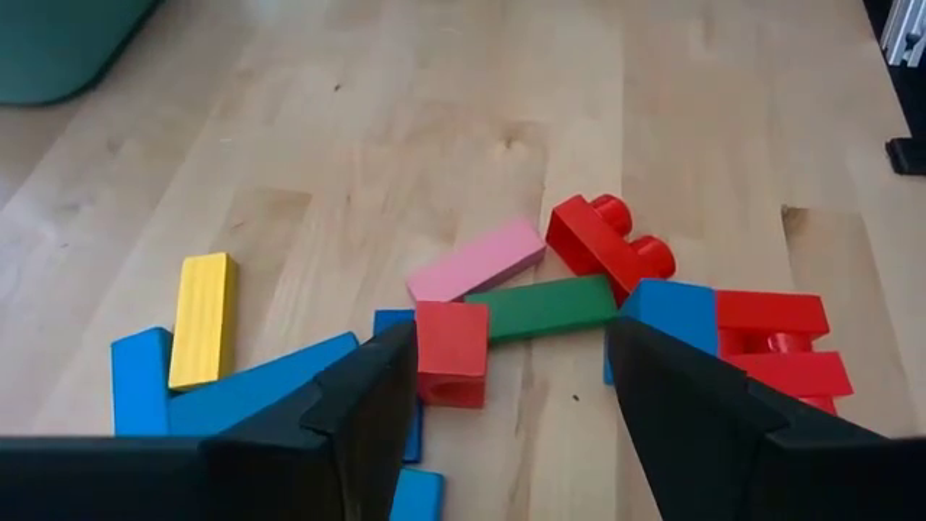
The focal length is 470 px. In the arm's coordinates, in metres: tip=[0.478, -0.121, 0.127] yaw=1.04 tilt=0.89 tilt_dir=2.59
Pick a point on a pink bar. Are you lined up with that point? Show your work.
Pink bar: at (489, 259)
Going straight down, the gripper lands at: (484, 448)
Offset right in the image ≈ 0.004 m
Offset up in the image ≈ 0.092 m
Image right, in the arm's axes = (cos(yaw), sin(yaw)) = (cos(1.04), sin(1.04)) = (0.506, 0.862)
Image up, in the arm's axes = (-sin(yaw), cos(yaw)) = (-0.862, 0.506)
Move = offset right * image right + offset up * image up = 0.004 * (0.506, 0.862) + 0.092 * (-0.862, 0.506) = (-0.077, 0.050) m
Target = tip + move = (0.478, -0.121) + (-0.077, 0.050) = (0.401, -0.071) m
Length of the move = sqrt((-0.077)^2 + 0.050^2) = 0.092 m
Lined up (within 0.02 m)? 0.092 >= 0.02, so no
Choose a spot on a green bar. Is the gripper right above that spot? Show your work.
Green bar: at (547, 308)
Going straight down, the gripper lands at: (484, 448)
Offset right in the image ≈ 0.032 m
Offset up in the image ≈ 0.063 m
Image right, in the arm's axes = (cos(yaw), sin(yaw)) = (cos(1.04), sin(1.04)) = (0.506, 0.862)
Image up, in the arm's axes = (-sin(yaw), cos(yaw)) = (-0.862, 0.506)
Move = offset right * image right + offset up * image up = 0.032 * (0.506, 0.862) + 0.063 * (-0.862, 0.506) = (-0.038, 0.059) m
Target = tip + move = (0.478, -0.121) + (-0.038, 0.059) = (0.440, -0.062) m
Length of the move = sqrt((-0.038)^2 + 0.059^2) = 0.070 m
Lined up (within 0.02 m)? 0.070 >= 0.02, so no
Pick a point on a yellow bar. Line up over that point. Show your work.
Yellow bar: at (204, 330)
Going straight down, the gripper lands at: (484, 448)
Offset right in the image ≈ -0.140 m
Offset up in the image ≈ 0.052 m
Image right, in the arm's axes = (cos(yaw), sin(yaw)) = (cos(1.04), sin(1.04)) = (0.506, 0.862)
Image up, in the arm's axes = (-sin(yaw), cos(yaw)) = (-0.862, 0.506)
Move = offset right * image right + offset up * image up = -0.140 * (0.506, 0.862) + 0.052 * (-0.862, 0.506) = (-0.116, -0.094) m
Target = tip + move = (0.478, -0.121) + (-0.116, -0.094) = (0.362, -0.215) m
Length of the move = sqrt((-0.116)^2 + (-0.094)^2) = 0.149 m
Lined up before the move (within 0.02 m)? 0.149 >= 0.02, so no
